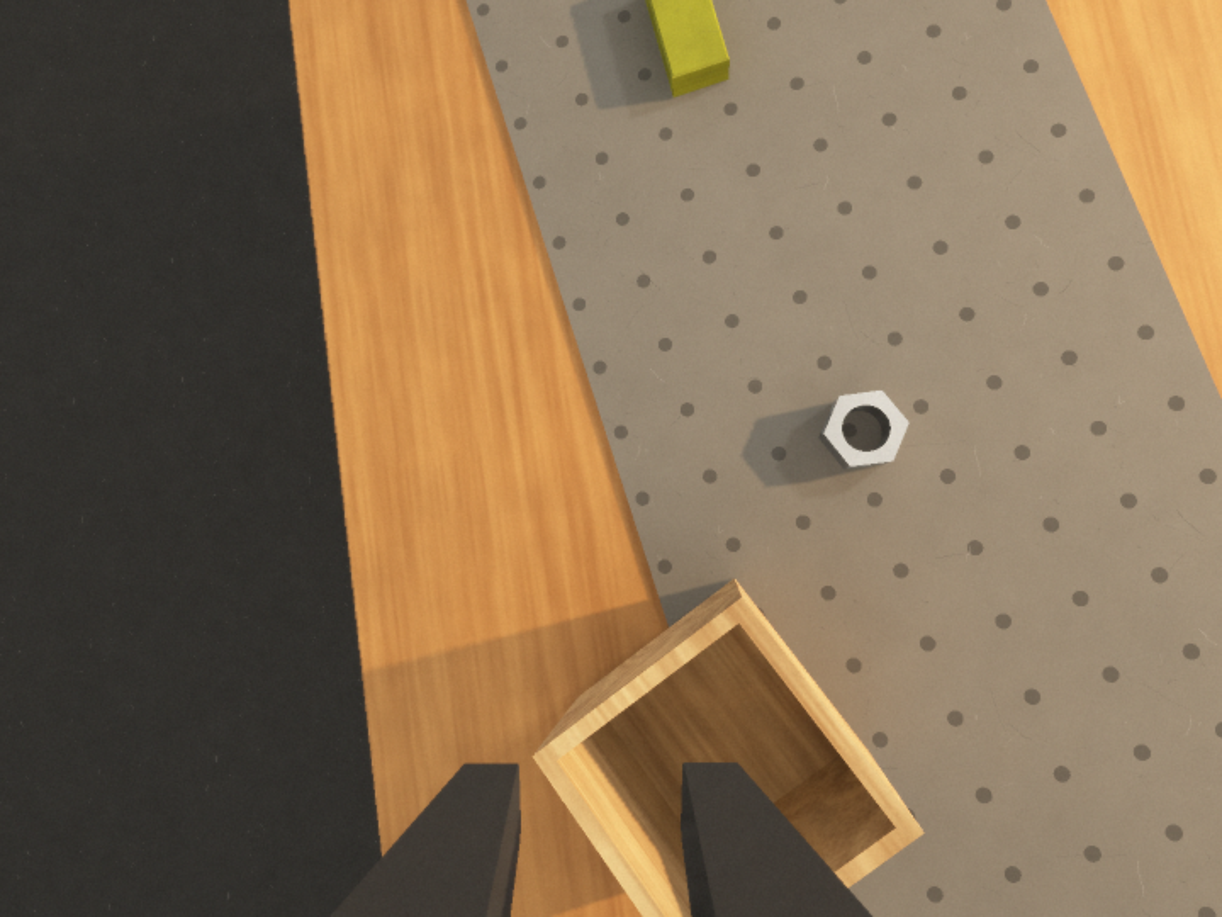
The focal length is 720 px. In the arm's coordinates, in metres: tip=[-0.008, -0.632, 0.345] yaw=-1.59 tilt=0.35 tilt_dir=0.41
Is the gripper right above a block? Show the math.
Block: at (689, 43)
Going straight down, the gripper lands at: (682, 596)
Gap right in the image ≈ 0.007 m
Gap up in the image ≈ 0.265 m
Image right, in the arm's axes = (cos(yaw), sin(yaw)) = (cos(-1.59), sin(-1.59)) = (-0.019, -1.000)
Image up, in the arm's axes = (-sin(yaw), cos(yaw)) = (1.000, -0.019)
Move = gap right × image right + gap up × image up = 0.007 × (-0.019, -1.000) + 0.265 × (1.000, -0.019) = (0.265, -0.012) m
New position = tip + move = (-0.008, -0.632) + (0.265, -0.012) = (0.257, -0.644) m
Distance to move = √(0.265² + (-0.012)²) = 0.265 m
Lined up (within 0.02 m)? 0.265 ≥ 0.02, so no
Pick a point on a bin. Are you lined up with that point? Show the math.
Bin: at (717, 725)
Going straight down, the gripper lands at: (682, 596)
Gap right in the image ≈ 0.015 m
Gap up in the image ≈ -0.059 m
Image right, in the arm's axes = (cos(yaw), sin(yaw)) = (cos(-1.59), sin(-1.59)) = (-0.019, -1.000)
Image up, in the arm's axes = (-sin(yaw), cos(yaw)) = (1.000, -0.019)
Move = gap right × image right + gap up × image up = 0.015 × (-0.019, -1.000) + (-0.059) × (1.000, -0.019) = (-0.059, -0.014) m
New position = tip + move = (-0.008, -0.632) + (-0.059, -0.014) = (-0.067, -0.646) m
Distance to move = √((-0.059)² + (-0.014)²) = 0.061 m
Lined up (within 0.02 m)? 0.061 ≥ 0.02, so no
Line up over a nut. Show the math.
Nut: at (886, 423)
Going straight down, the gripper lands at: (682, 596)
Gap right in the image ≈ 0.094 m
Gap up in the image ≈ 0.079 m
Image right, in the arm's axes = (cos(yaw), sin(yaw)) = (cos(-1.59), sin(-1.59)) = (-0.019, -1.000)
Image up, in the arm's axes = (-sin(yaw), cos(yaw)) = (1.000, -0.019)
Move = gap right × image right + gap up × image up = 0.094 × (-0.019, -1.000) + 0.079 × (1.000, -0.019) = (0.077, -0.096) m
New position = tip + move = (-0.008, -0.632) + (0.077, -0.096) = (0.069, -0.728) m
Distance to move = √(0.077² + (-0.096)²) = 0.123 m
Lined up before moving (within 0.02 m)? 0.123 ≥ 0.02, so no
